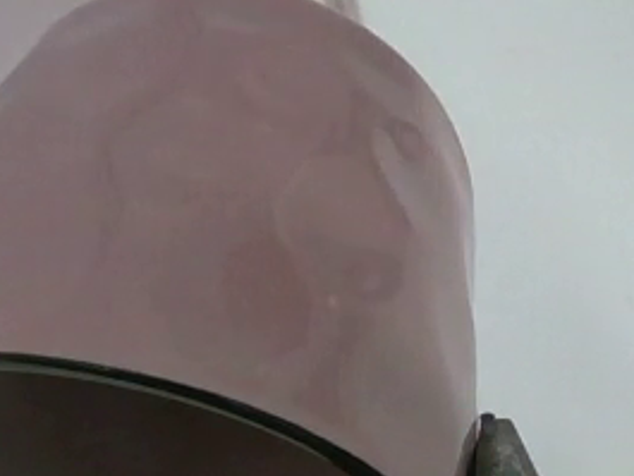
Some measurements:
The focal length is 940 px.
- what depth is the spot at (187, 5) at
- 13.2 cm
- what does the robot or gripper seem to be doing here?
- probably reaching for or handling something up close
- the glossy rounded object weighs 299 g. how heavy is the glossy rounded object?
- it weighs 299 g.
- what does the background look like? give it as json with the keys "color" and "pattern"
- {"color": "pale grey-white", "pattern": "plain"}
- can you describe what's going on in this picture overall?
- a glossy, rounded pinkish object that looks like a mug fills most of the view, very close to the camera. there's a dark curved edge at the bottom left and a dark grey tip poking in at the bottom right, probably part of the gripper. the background is plain and pale.
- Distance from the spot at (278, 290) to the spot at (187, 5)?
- 4.9 cm
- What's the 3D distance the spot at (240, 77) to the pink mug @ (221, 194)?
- 2.1 cm
